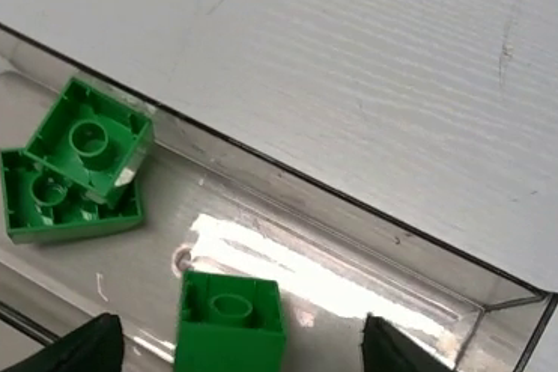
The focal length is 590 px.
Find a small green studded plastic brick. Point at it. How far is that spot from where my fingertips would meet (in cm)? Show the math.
Where the fingertips would meet: pixel (241, 330), depth ≈ 14.9 cm
Small green studded plastic brick: pixel (230, 339), depth ≈ 18.5 cm
Forward = object depth − fingertip depth = 18.5 − 14.9 = 3.6 cm
Right of the fingertips ≈ -0.5 cm
Down from the fingertips ≈ 0.7 cm
Distance = √(forward² + right² + down²) = √(3.6² + (-0.5)² + 0.7²) = 3.7 cm
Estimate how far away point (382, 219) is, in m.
0.170
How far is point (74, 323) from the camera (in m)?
0.233
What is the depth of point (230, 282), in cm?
19.9
